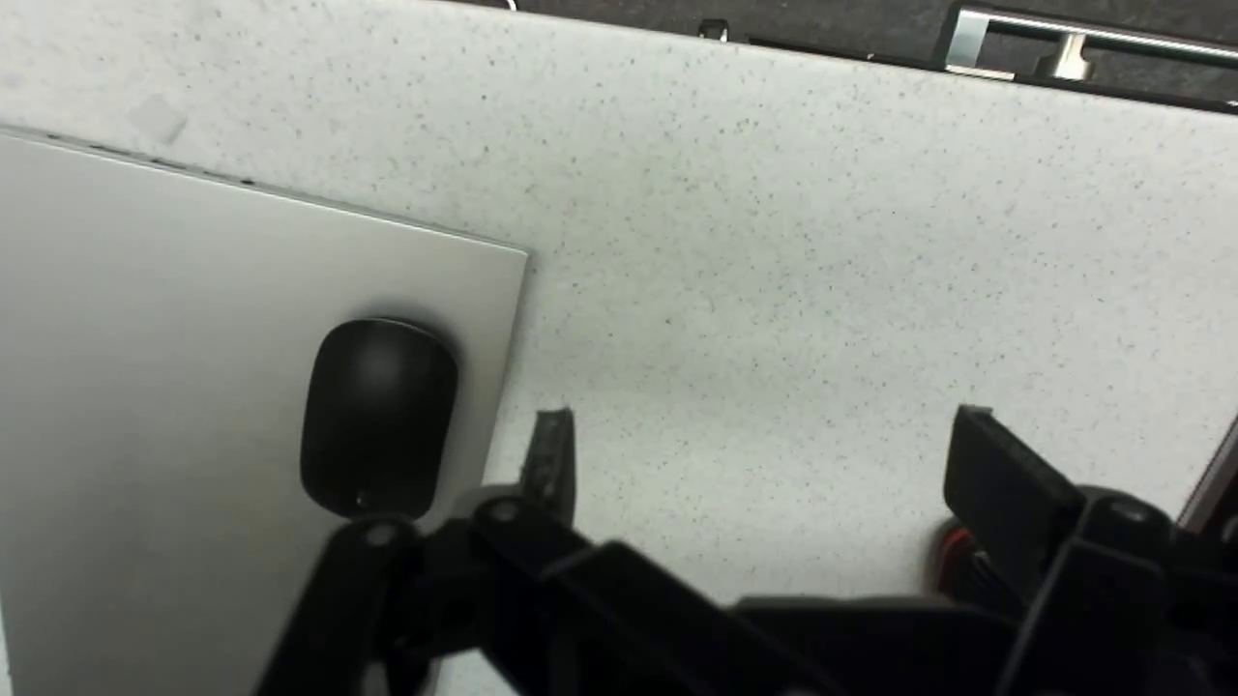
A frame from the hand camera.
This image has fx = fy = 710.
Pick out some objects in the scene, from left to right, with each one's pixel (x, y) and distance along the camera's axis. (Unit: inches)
1. silver laptop: [162, 325], 12.9 in
2. black computer mouse: [379, 405], 12.5 in
3. black and red object: [959, 569], 15.6 in

